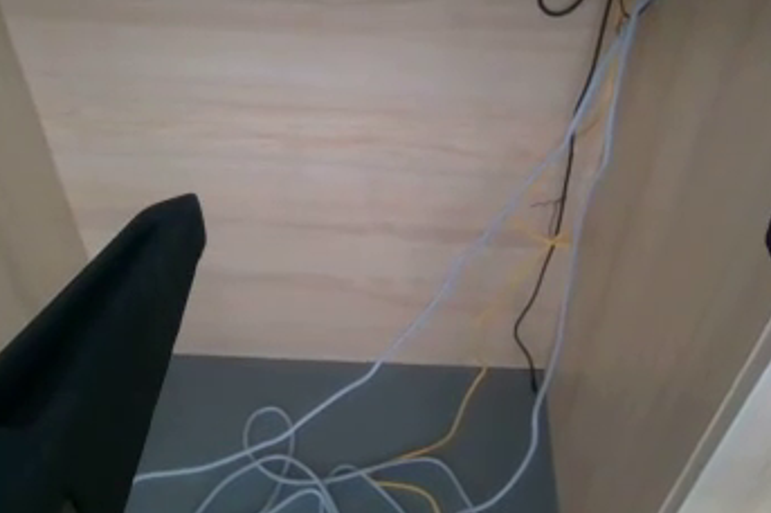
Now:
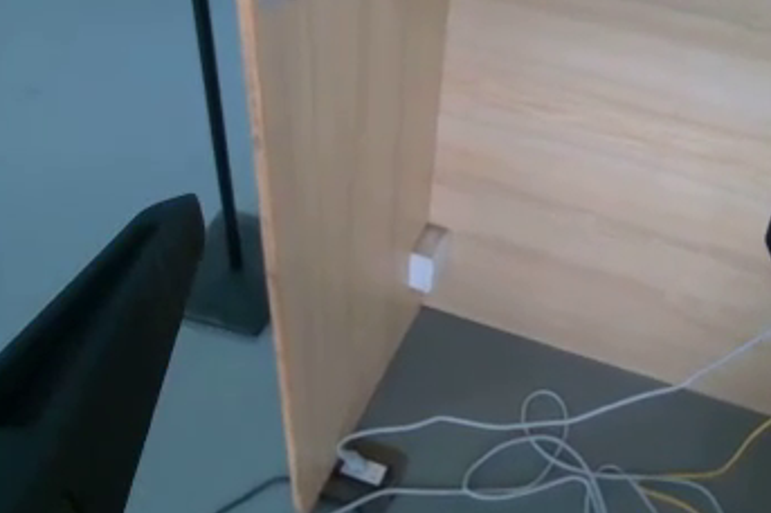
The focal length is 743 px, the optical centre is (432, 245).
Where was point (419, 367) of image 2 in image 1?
hidden
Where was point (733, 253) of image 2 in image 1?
[400, 226]
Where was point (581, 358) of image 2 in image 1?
[301, 364]
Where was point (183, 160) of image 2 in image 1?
out of view
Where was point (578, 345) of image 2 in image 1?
[297, 350]
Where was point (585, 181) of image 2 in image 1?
[232, 189]
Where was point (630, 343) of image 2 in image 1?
[344, 336]
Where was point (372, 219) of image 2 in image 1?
out of view
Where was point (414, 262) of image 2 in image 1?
hidden
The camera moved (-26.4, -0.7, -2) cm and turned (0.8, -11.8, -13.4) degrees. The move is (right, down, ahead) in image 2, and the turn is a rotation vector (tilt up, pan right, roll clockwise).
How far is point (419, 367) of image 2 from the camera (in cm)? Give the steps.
Match in image 1: hidden, so can't triangulate
Estimated depth ≈ 127.4 cm
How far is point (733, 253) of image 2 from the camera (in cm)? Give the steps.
Match in image 1: (400, 226)
Lens distortion: small
Corrected for the turn = (400, 226) rotated by (-0.8, 11.8, 13.4) degrees = (557, 247)
Parallax in x = 557 − 733 = -176 px
Pixels from centre = 557 − 432 = 125 px
Depth = (focal length × move right − pixels from centre × move ahead) / parallax = (743 × (-26.4) − 125 × (-2)) / (-176) = (-19615.2 − (-250)) / (-176) = -19365.2 / (-176) = 110.0 cm
